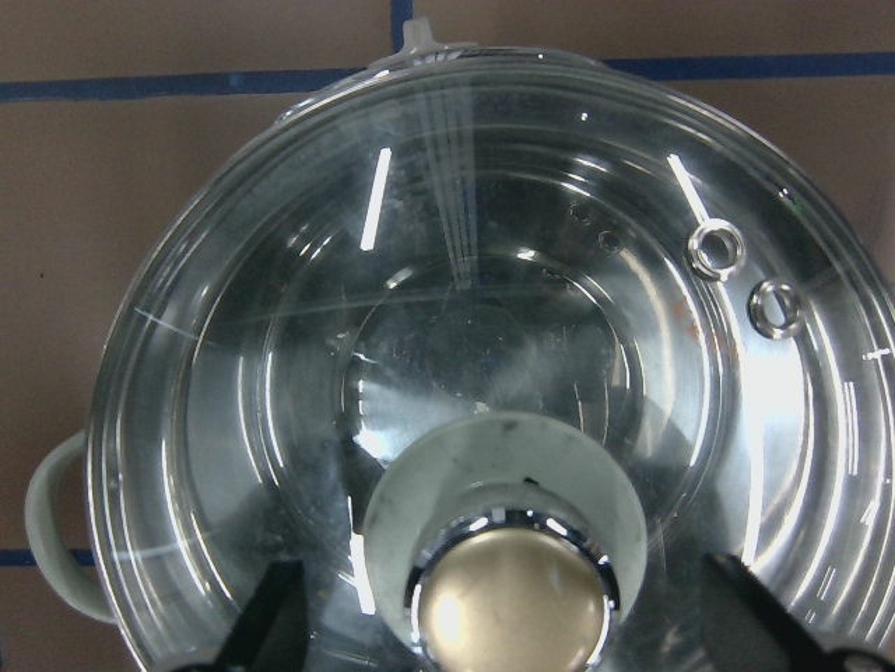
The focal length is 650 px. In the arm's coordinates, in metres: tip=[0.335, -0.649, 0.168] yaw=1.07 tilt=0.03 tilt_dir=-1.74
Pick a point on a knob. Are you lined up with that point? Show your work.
Knob: pixel (509, 608)
Where the gripper would land: (498, 570)
Error right in the picture ~ 0.002 m
Error up in the picture ~ 0.005 m, after correcting for the viewing angle (in raw pixels, the point is below the landing spot)
Picture right, in the arm's axes = (cos(yaw), sin(yaw)) = (cos(1.07), sin(1.07)) = (0.480, 0.877)
Picture up, in the arm's axes = (-sin(yaw), cos(yaw)) = (-0.877, 0.480)
Move = error right * picture right + error up * picture up = 0.002 * (0.480, 0.877) + 0.005 * (-0.877, 0.480) = (-0.003, 0.004) m
Target = tip + move = (0.335, -0.649) + (-0.003, 0.004) = (0.332, -0.645) m
Length of the move = sqrt((-0.003)**2 + 0.004**2) = 0.005 m
Lined up (within 0.02 m)? 0.005 < 0.02, so yes
